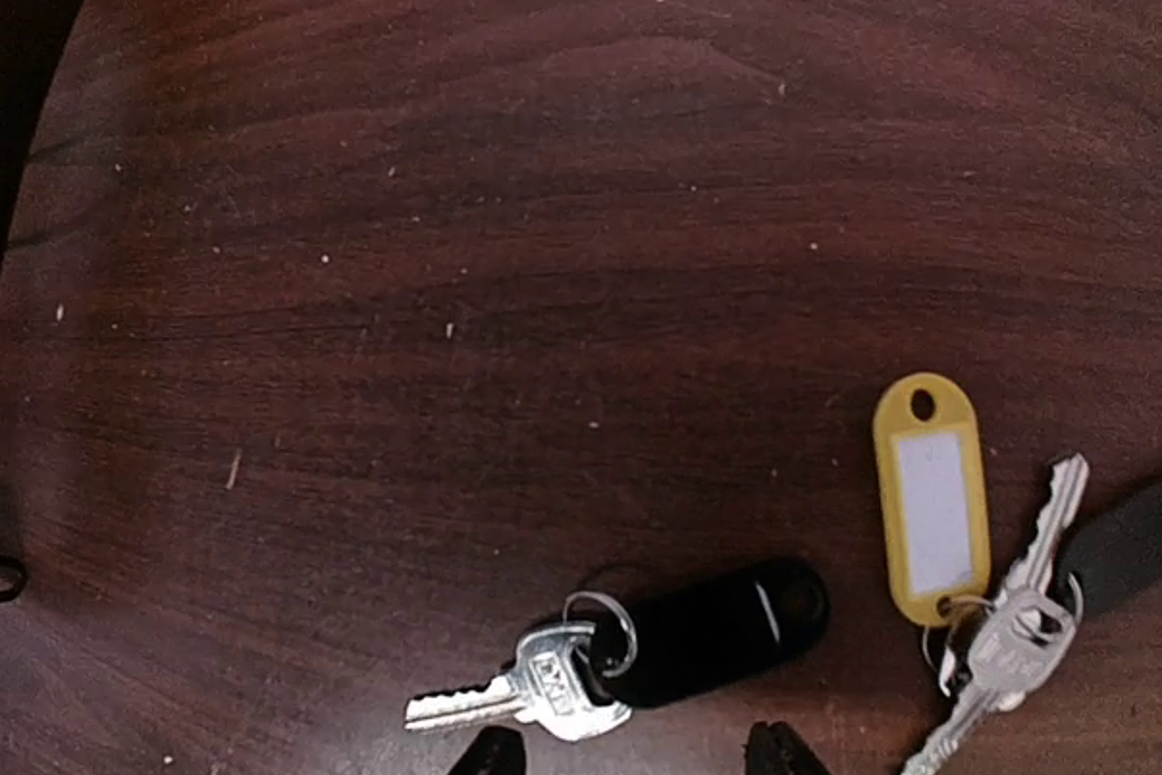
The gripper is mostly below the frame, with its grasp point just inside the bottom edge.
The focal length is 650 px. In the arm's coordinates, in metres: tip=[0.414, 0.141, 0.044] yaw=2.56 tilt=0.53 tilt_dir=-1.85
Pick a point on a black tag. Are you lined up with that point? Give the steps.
Black tag: pixel (713, 633)
Spot straight below the gripper: (660, 696)
Offset right in the picture ≈ 0.011 m
Offset up in the picture ≈ 0.013 m
Picture right, in the arm's axes = (cos(yaw), sin(yaw)) = (cos(2.56), sin(2.56)) = (-0.836, 0.549)
Picture up, in the arm's axes = (-sin(yaw), cos(yaw)) = (-0.549, -0.836)
Move = offset right · picture right + offset up · picture up = 0.011 · (-0.836, 0.549) + 0.013 · (-0.549, -0.836) = (-0.016, -0.005) m
Goal = tip + move = (0.414, 0.141) + (-0.016, -0.005) = (0.398, 0.136) m
Length of the move = √((-0.016)² + (-0.005)²) = 0.017 m
Lined up (within 0.02 m)? 0.017 < 0.02, so yes
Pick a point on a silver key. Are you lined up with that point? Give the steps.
Silver key: pixel (1012, 656)
Spot straight below the gripper: (660, 696)
Offset right in the picture ≈ 0.070 m
Offset up in the picture ≈ 0.006 m
Picture right, in the arm's axes = (cos(yaw), sin(yaw)) = (cos(2.56), sin(2.56)) = (-0.836, 0.549)
Picture up, in the arm's axes = (-sin(yaw), cos(yaw)) = (-0.549, -0.836)
Move = offset right · picture right + offset up · picture up = 0.070 · (-0.836, 0.549) + 0.006 · (-0.549, -0.836) = (-0.062, 0.033) m
Goal = tip + move = (0.414, 0.141) + (-0.062, 0.033) = (0.352, 0.174) m
Length of the move = √((-0.062)² + 0.033²) = 0.070 m
Lined up (within 0.02 m)? 0.070 ≥ 0.02, so no
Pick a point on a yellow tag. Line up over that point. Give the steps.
Yellow tag: pixel (931, 477)
Spot straight below the gripper: (660, 696)
Offset right in the picture ≈ 0.053 m
Offset up in the picture ≈ 0.042 m
Picture right, in the arm's axes = (cos(yaw), sin(yaw)) = (cos(2.56), sin(2.56)) = (-0.836, 0.549)
Picture up, in the arm's axes = (-sin(yaw), cos(yaw)) = (-0.549, -0.836)
Move = offset right · picture right + offset up · picture up = 0.053 · (-0.836, 0.549) + 0.042 · (-0.549, -0.836) = (-0.067, -0.006) m
Goal = tip + move = (0.414, 0.141) + (-0.067, -0.006) = (0.347, 0.135) m
Length of the move = √((-0.067)² + (-0.006)²) = 0.067 m
Lined up before the move (within 0.02 m)? 0.067 ≥ 0.02, so no
